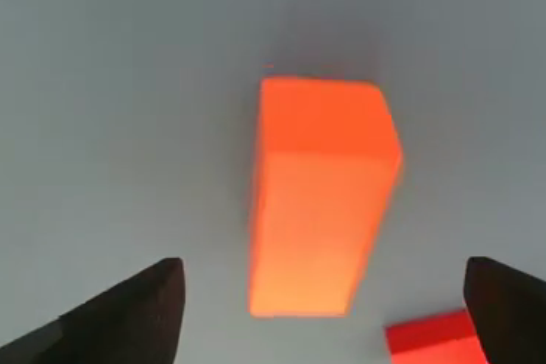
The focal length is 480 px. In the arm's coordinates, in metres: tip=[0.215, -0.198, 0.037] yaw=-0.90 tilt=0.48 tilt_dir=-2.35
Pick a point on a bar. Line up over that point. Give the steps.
Bar: pixel (317, 199)
Going straight down, the gripper lands at: (316, 245)
Gap right in the picture ≈ -0.001 m
Gap up in the picture ≈ 0.015 m
Picture right, in the arm's axes = (cos(yaw), sin(yaw)) = (cos(-0.90), sin(-0.90)) = (0.622, -0.783)
Picture up, in the arm's axes = (-sin(yaw), cos(yaw)) = (0.783, 0.622)
Move = gap right × picture right + gap up × picture up = -0.001 × (0.622, -0.783) + 0.015 × (0.783, 0.622) = (0.011, 0.010) m
New position = tip + move = (0.215, -0.198) + (0.011, 0.010) = (0.226, -0.188) m
Distance to move = √(0.011² + 0.010²) = 0.015 m
Lined up to begin with (within 0.02 m)? 0.015 < 0.02, so yes
